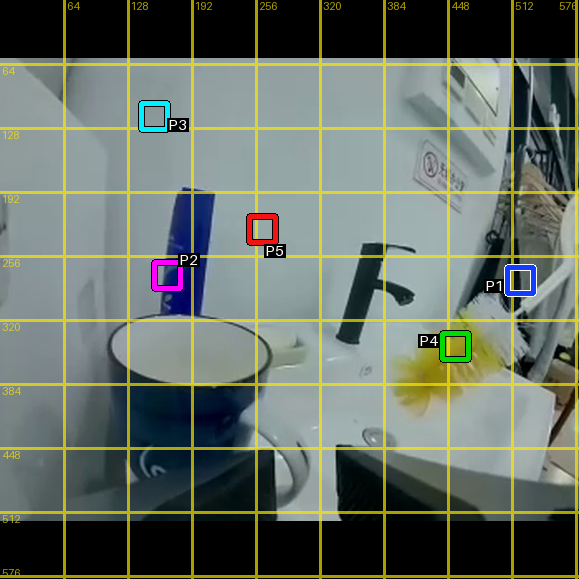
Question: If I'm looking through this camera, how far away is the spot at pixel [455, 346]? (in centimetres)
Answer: 16.6 centimeters

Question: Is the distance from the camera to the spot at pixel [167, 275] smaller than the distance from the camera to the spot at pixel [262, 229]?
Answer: yes

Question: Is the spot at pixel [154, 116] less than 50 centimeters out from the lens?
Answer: yes

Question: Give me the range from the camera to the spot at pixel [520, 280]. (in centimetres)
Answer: 61.2 centimeters

